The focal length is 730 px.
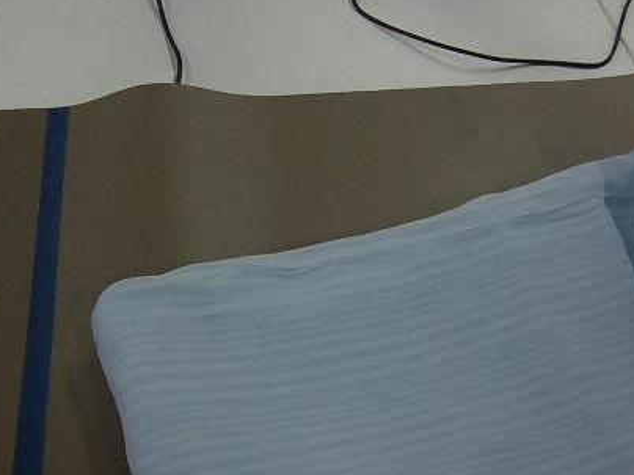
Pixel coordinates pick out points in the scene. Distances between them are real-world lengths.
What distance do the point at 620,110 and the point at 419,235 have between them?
0.472 ft

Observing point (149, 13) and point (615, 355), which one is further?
point (149, 13)

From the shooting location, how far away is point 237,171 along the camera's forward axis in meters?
0.341

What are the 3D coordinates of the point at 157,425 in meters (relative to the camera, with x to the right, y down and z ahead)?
(-0.058, 0.069, 0.266)

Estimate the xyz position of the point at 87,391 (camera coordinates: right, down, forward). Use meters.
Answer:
(-0.085, 0.057, 0.272)

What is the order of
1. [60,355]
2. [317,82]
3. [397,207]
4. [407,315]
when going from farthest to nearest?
[317,82]
[397,207]
[407,315]
[60,355]

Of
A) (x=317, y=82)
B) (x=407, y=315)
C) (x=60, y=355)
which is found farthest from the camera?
(x=317, y=82)

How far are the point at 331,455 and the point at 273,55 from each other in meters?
0.362

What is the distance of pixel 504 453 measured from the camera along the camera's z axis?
0.266 meters

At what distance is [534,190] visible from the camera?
343 mm

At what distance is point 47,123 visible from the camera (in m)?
0.351

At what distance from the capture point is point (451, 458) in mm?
263

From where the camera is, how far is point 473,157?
0.356 m

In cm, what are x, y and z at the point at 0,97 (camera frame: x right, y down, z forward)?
(-21.6, -9.6, 50.4)

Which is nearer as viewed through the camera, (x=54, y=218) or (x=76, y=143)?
(x=54, y=218)

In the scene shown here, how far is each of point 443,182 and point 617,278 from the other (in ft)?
0.290

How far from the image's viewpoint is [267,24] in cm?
57.3

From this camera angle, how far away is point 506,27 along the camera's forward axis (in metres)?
0.590

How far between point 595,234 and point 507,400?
9.9 cm

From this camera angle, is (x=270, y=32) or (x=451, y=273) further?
(x=270, y=32)

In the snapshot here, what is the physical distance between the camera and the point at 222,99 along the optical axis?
36.5 centimetres

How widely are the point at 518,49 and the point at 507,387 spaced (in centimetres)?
36.9

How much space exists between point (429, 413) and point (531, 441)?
1.53 inches
